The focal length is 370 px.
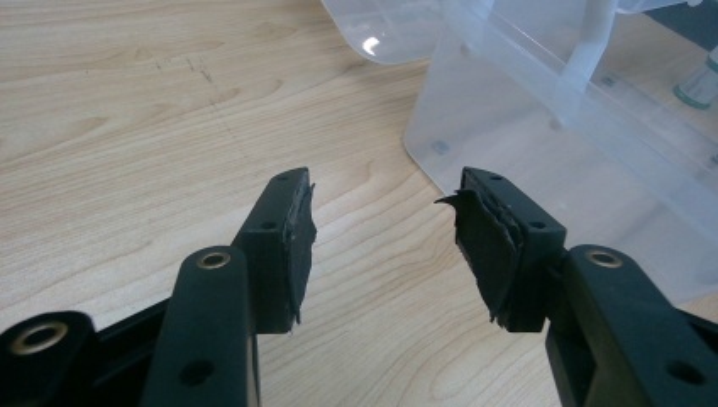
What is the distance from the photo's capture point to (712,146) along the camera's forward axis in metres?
0.349

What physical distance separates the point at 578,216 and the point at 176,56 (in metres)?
0.277

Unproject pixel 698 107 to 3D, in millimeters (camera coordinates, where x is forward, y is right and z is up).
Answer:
(393, 365, 103)

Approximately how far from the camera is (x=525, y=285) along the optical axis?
0.264ft

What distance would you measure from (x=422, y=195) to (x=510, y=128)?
0.071 metres

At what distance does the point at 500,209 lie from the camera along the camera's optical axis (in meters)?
0.089

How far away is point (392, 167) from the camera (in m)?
0.244

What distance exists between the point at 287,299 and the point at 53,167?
18.7cm

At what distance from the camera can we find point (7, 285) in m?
0.155

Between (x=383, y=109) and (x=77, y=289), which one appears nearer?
(x=77, y=289)

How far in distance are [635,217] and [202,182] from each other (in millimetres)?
209

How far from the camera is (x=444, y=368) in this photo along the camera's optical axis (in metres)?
0.171

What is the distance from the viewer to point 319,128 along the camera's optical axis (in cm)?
25.2

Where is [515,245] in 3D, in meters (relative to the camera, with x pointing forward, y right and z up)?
(0.080, 0.034, -0.009)

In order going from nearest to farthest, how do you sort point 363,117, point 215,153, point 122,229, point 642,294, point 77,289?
point 642,294 → point 77,289 → point 122,229 → point 215,153 → point 363,117

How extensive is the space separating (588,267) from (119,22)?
0.340 metres

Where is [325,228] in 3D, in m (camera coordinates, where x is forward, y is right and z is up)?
(0.205, -0.018, -0.014)

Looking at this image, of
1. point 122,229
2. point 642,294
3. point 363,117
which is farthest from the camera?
point 363,117

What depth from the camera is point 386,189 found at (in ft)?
0.758

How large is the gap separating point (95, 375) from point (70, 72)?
0.835 feet

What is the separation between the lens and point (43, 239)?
169mm

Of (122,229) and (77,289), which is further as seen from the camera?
(122,229)

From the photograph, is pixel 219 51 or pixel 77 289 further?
pixel 219 51
